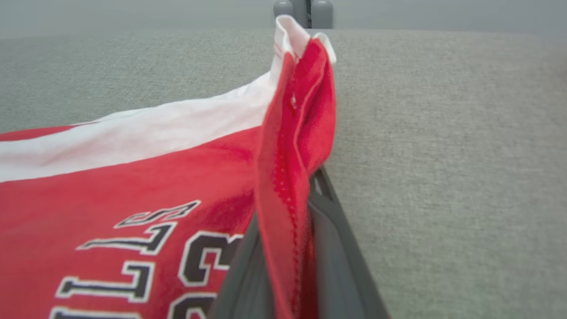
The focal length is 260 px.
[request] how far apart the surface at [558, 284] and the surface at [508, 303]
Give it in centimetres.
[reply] 2.4
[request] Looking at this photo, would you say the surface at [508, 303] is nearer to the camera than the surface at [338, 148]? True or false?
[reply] True
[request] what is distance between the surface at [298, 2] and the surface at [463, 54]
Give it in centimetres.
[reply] 36.5
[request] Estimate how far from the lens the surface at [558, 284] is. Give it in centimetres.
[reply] 9.1
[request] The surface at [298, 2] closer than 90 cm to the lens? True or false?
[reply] True
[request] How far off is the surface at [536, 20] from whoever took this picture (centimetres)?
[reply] 37.1
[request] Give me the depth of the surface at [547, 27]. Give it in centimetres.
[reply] 37.4
